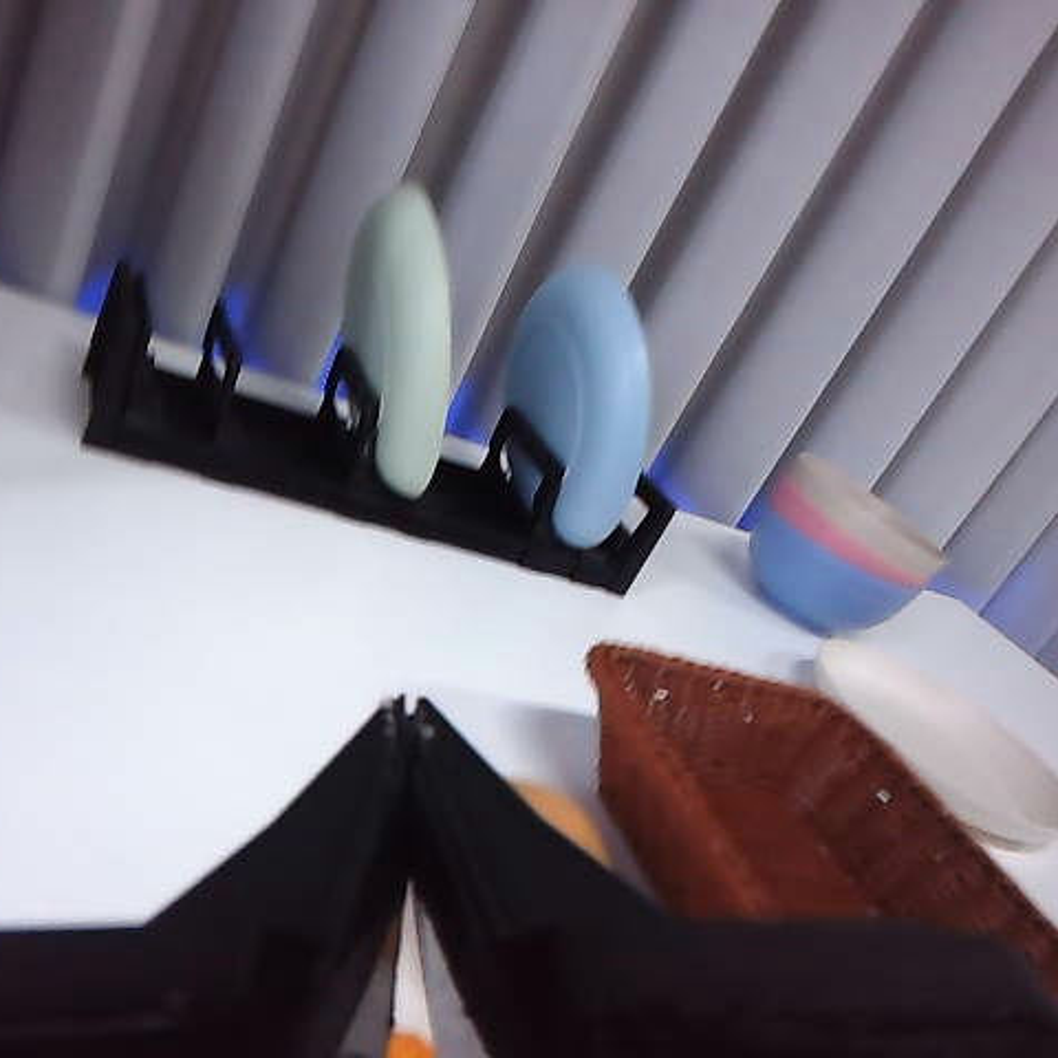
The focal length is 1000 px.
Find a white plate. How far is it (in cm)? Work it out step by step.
Position in the image: (995, 783)
Edge pixels: (840, 639), (1052, 838)
Size in the image = √((1052 - 840)² + (838 - 639)²) = 291 px
Real size ≈ 19.7 cm
Depth = focal length · real size / size in the image = 1000 · 19.7 / 291 = 67.7 cm
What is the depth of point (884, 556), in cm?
79.8
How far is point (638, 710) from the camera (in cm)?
46.0
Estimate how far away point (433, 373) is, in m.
0.59
